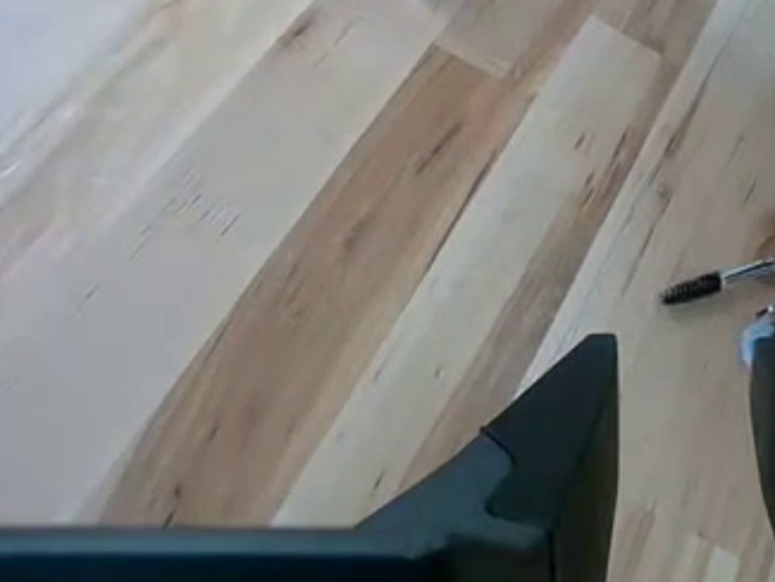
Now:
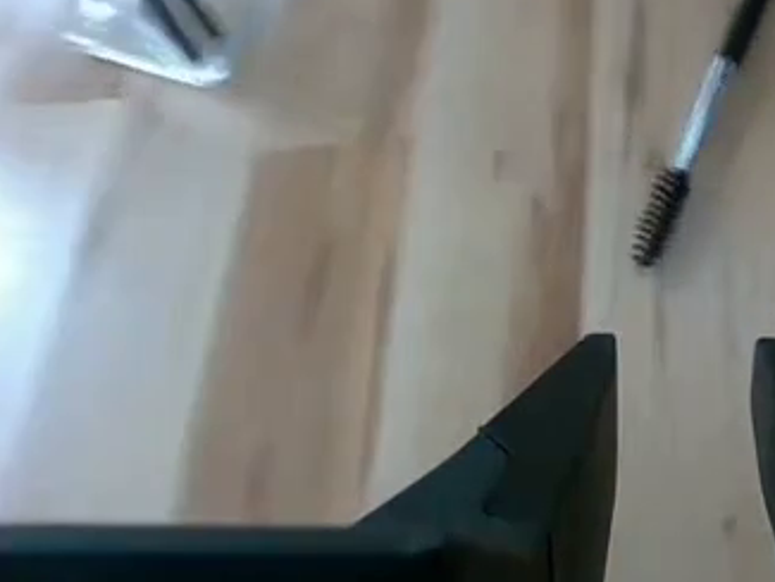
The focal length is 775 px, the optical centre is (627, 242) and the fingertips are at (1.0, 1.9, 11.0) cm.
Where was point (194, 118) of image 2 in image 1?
out of view
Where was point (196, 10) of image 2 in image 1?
out of view
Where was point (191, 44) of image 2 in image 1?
out of view
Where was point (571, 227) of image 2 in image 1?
[601, 206]
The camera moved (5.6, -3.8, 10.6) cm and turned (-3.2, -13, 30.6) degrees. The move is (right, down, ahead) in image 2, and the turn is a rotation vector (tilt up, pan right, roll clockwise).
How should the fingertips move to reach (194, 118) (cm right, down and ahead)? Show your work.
Same point in image 1: out of view, so can't triangulate
Depth ~ 20.9 cm
Right of the camera = (x - centre x) * depth / focal length = (194 - 627) * 20.9 / 775 = -11.7 cm
Down from the camera = (y - centre y) * depth / focal length = (118 - 242) * 20.9 / 775 = -3.3 cm
Offset = (right, down, depth) - fingertips = (-11.7, -3.3, 20.9) - (1.0, 1.9, 11.0) = (-12.7, -5.2, 9.9) cm
Would the fingertips close on that exact spot? no
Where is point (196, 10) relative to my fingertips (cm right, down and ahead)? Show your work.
Same point in image 1: out of view, so can't triangulate
Depth ~ 20.0 cm
Right of the camera ~ -11.3 cm
Down from the camera ~ -6.1 cm
Offset = (right, down, depth) - fingertips = (-11.3, -6.1, 20.0) - (1.0, 1.9, 11.0) = (-12.3, -8.0, 9.0) cm
Would the fingertips close on that exact spot? no
